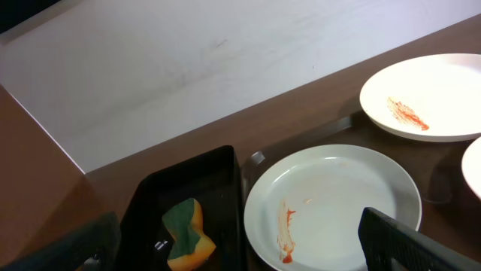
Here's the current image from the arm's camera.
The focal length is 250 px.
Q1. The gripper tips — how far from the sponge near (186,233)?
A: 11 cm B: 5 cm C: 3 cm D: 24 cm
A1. D

